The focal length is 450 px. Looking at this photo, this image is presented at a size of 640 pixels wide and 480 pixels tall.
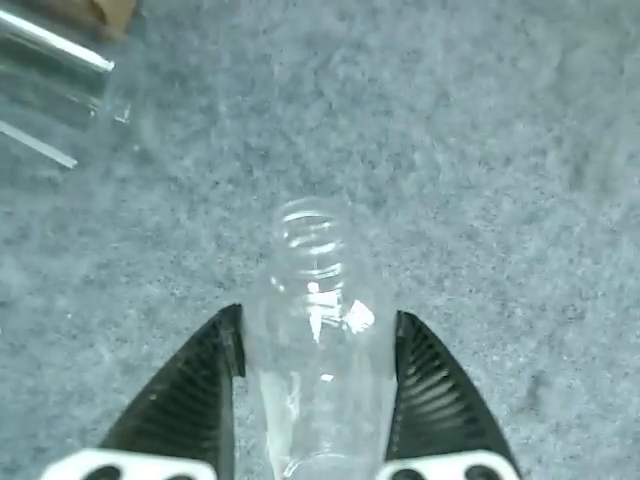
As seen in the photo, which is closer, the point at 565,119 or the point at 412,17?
the point at 412,17

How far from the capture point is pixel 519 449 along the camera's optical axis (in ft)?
0.784

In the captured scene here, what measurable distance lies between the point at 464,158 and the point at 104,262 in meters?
0.164

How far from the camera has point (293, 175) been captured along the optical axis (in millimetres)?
195

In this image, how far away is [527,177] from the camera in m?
0.223

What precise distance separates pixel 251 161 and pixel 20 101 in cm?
8.8

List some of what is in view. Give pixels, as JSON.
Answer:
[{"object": "open-necked clear bottle", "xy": [315, 261]}]

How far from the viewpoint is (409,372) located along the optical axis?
10.3cm

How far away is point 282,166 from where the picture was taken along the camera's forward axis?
0.636 ft

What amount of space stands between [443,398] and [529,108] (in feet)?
0.575

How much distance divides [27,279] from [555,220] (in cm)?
23.9

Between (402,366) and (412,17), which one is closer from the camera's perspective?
(402,366)

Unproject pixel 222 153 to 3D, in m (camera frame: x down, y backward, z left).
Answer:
(-0.036, -0.188, 0.045)

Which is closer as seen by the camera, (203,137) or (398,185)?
(203,137)

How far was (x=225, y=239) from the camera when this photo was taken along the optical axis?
0.192m

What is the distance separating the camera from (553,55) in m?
0.220

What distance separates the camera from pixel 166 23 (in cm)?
17.8

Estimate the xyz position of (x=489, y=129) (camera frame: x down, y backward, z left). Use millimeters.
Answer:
(-53, -215, -75)
